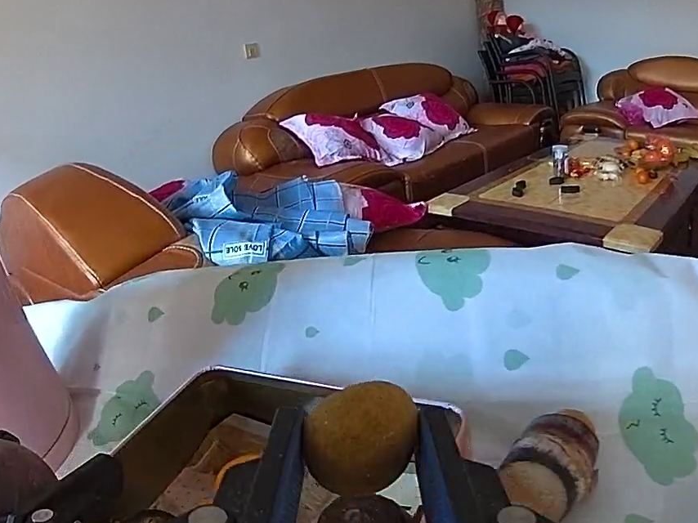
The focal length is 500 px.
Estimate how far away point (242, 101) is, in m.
2.653
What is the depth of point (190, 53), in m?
2.363
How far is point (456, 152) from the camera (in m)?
2.595
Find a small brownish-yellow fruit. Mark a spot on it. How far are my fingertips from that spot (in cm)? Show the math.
Where the fingertips would meet: pixel (359, 431), depth ≈ 12.9 cm
Small brownish-yellow fruit: pixel (360, 432), depth ≈ 10.9 cm
Ahead = object depth - fingertip depth = 10.9 - 12.9 = -2.0 cm
Right of the fingertips ≈ 0.0 cm
Down from the fingertips ≈ -0.5 cm
Total distance = √(ahead² + right² + down²) = √((-2.0)² + 0.0² + (-0.5)²) = 2.1 cm
